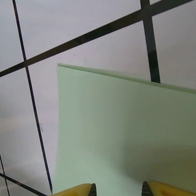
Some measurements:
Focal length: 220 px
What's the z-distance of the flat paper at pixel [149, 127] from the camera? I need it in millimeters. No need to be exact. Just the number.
85
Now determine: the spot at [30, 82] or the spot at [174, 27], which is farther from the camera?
spot at [30, 82]
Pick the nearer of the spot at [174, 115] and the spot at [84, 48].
spot at [174, 115]
